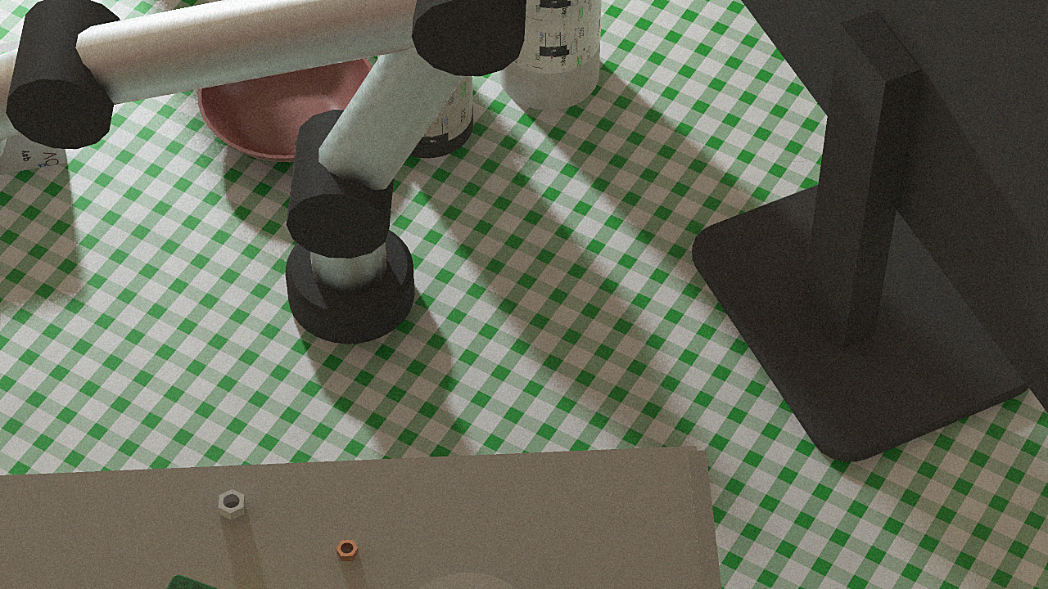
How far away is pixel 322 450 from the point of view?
1.771 metres

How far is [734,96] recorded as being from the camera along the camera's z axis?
6.457ft

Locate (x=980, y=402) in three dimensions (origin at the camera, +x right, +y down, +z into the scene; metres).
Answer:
(0.309, 0.073, 1.783)

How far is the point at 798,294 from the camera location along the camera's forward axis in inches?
72.44

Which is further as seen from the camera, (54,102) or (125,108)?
(125,108)

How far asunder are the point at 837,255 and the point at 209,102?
486mm

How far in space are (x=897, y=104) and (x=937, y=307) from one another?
0.830ft

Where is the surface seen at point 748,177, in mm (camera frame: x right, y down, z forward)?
(164, -85, 1919)

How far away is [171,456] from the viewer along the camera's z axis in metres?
1.768

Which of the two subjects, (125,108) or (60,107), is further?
(125,108)

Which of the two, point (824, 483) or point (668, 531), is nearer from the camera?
point (668, 531)

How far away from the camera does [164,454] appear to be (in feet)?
5.805

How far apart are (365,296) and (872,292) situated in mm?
345

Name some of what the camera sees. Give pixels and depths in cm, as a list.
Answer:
- monitor (955, 178): 161.7 cm

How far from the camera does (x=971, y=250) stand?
1633 mm

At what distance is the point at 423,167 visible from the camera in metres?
1.925

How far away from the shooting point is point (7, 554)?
1.331m

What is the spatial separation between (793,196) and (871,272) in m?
0.155
